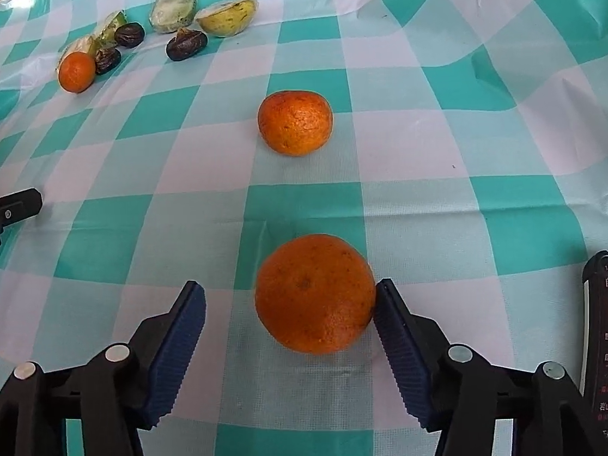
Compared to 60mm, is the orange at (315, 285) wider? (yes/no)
No.
